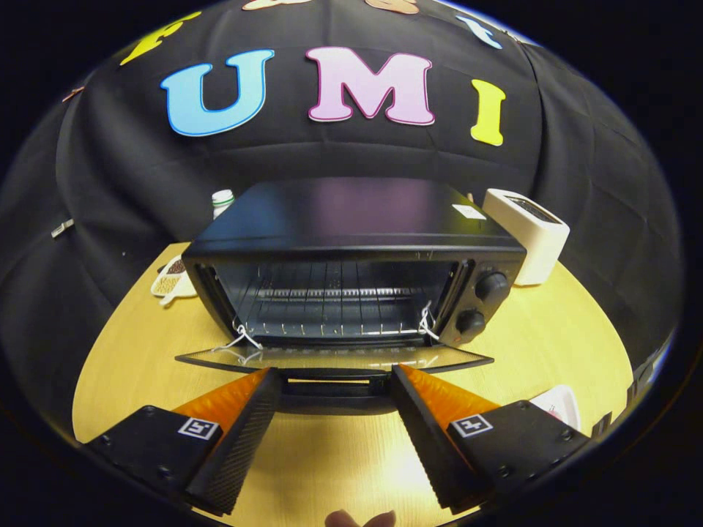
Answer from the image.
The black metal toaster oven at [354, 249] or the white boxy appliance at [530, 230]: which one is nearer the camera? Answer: the black metal toaster oven
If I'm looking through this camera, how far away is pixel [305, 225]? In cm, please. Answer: 21 cm
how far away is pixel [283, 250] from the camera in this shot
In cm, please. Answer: 18 cm
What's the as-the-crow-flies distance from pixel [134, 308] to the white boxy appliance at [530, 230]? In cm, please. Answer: 80 cm
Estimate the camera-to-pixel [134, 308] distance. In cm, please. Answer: 32 cm
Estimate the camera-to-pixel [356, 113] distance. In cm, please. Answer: 54 cm
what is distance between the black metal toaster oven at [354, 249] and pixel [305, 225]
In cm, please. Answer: 6 cm
